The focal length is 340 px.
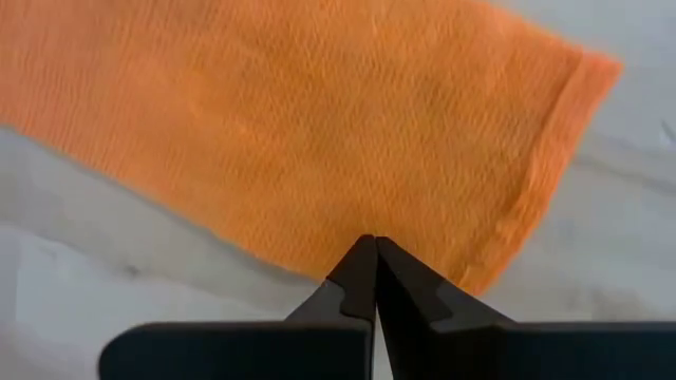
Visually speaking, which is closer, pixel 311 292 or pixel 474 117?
pixel 474 117

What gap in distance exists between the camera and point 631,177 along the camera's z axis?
101mm

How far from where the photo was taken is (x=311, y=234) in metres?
0.116

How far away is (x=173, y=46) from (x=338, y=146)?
0.064 m

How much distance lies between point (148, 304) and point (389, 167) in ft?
0.350

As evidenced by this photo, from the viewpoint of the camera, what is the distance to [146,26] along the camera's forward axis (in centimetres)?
11.2

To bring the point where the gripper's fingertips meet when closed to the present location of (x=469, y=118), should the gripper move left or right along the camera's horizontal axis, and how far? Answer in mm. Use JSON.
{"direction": "right", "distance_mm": 25}

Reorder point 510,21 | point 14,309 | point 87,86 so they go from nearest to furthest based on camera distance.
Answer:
point 510,21 → point 87,86 → point 14,309

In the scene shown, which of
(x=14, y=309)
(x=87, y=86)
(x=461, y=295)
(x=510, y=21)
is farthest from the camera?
(x=14, y=309)

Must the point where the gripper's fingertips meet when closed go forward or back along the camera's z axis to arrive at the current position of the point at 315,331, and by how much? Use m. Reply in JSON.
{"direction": "back", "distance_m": 0.074}

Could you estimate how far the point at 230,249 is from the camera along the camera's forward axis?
0.123 metres

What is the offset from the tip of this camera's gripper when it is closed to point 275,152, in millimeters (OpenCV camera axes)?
(-33, -31, 5)

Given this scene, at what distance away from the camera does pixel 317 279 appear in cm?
11.9

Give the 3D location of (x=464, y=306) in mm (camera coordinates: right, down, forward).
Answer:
(22, 21, 64)

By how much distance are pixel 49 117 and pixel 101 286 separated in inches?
2.59

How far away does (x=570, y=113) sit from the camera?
94mm

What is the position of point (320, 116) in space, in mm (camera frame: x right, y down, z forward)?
(-7, -23, 105)

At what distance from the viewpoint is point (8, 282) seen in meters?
0.139

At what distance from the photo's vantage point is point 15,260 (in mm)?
136

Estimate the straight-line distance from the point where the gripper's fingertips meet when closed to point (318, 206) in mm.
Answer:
24

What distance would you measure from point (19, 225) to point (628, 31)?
0.217m

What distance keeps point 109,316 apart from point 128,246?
0.106 feet

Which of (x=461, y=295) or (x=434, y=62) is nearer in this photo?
(x=461, y=295)

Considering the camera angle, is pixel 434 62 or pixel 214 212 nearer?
pixel 434 62

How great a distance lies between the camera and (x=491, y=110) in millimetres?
96

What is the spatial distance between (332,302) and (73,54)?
0.409 feet

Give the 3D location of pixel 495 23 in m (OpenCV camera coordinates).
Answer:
(0.042, -0.047, 0.095)
